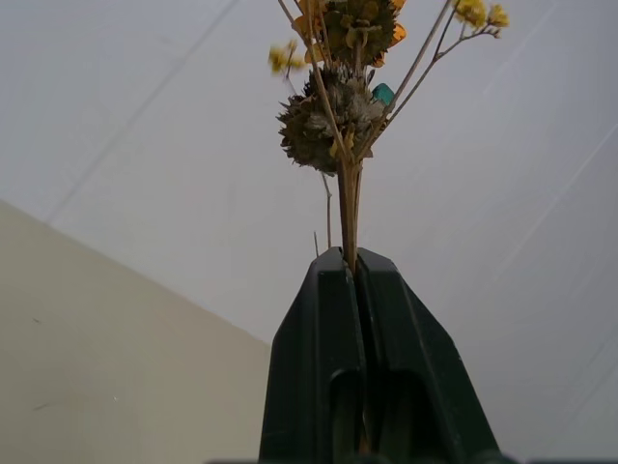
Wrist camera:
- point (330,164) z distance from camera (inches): 4.1
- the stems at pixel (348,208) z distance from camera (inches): 3.8
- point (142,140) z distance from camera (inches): 17.9
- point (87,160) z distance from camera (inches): 17.2
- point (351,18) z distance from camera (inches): 4.3
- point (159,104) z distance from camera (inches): 17.8
